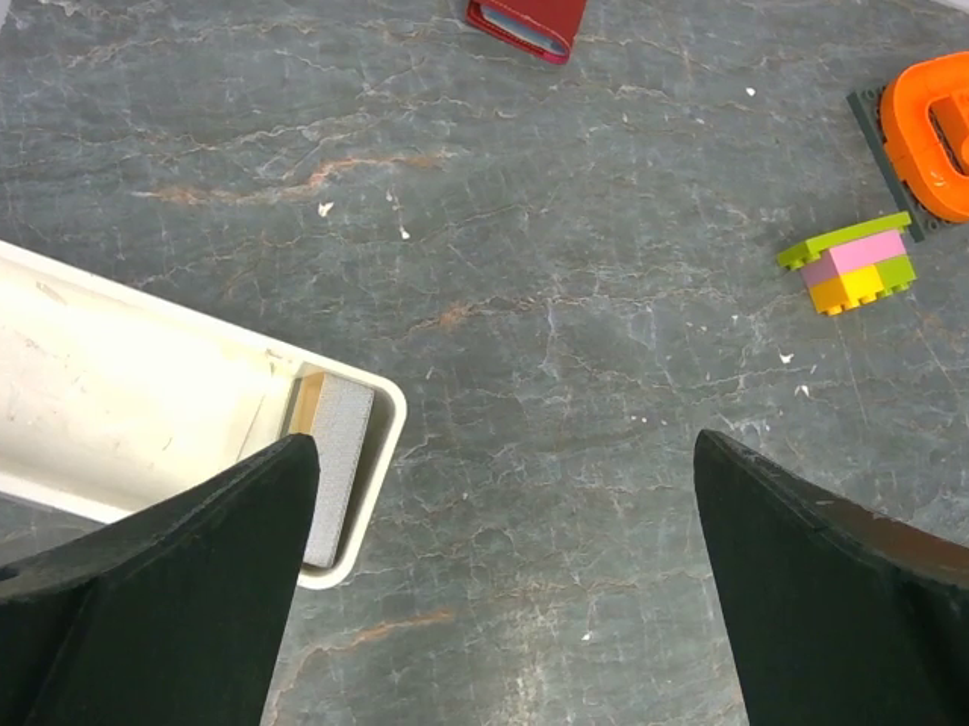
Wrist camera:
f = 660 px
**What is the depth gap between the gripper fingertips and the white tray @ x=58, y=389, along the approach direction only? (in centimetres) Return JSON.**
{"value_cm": 11.6}

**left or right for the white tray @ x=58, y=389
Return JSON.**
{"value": "left"}

